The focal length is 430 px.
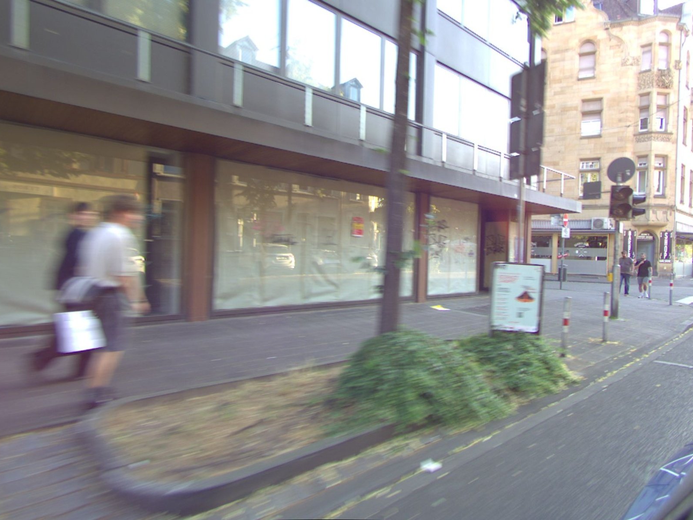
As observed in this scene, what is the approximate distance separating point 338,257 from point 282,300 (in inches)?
64.9

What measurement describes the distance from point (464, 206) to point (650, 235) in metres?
23.1

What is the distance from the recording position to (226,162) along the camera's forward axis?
7490 millimetres

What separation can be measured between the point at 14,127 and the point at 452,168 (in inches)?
383

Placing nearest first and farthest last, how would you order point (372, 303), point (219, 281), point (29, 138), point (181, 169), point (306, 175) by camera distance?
point (29, 138)
point (181, 169)
point (219, 281)
point (306, 175)
point (372, 303)

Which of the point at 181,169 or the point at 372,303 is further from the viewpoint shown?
the point at 372,303

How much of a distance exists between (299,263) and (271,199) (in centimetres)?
136

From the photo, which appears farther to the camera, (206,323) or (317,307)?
(317,307)

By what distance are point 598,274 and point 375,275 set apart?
976 inches

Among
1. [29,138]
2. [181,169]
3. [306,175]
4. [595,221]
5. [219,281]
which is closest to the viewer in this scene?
[29,138]

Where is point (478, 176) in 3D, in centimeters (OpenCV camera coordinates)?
(316, -193, 1046)

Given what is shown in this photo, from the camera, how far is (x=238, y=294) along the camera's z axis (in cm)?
780

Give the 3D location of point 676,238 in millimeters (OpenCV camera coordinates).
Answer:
(21476, -1378, 28989)

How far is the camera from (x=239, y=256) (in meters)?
7.77

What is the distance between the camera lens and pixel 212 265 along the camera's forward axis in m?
7.32

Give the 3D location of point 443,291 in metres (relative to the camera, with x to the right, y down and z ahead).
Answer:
(2.67, 0.84, 12.01)

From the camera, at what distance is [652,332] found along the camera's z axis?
8.84 metres

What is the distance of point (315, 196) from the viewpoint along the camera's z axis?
351 inches

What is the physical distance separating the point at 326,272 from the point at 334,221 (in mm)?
1081

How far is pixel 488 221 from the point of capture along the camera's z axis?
49.2ft

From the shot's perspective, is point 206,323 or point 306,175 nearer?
point 206,323

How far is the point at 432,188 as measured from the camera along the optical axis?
1078 centimetres

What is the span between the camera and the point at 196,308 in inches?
280
